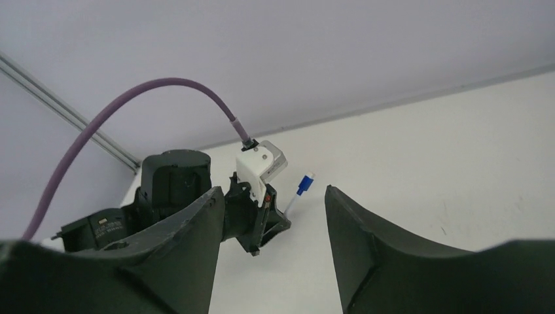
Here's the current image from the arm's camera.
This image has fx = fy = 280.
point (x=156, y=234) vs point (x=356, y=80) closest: point (x=156, y=234)
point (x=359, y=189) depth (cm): 51.7
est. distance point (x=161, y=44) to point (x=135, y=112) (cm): 25.4
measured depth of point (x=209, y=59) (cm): 59.8
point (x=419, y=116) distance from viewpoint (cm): 56.6
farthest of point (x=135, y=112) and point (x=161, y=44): point (x=135, y=112)
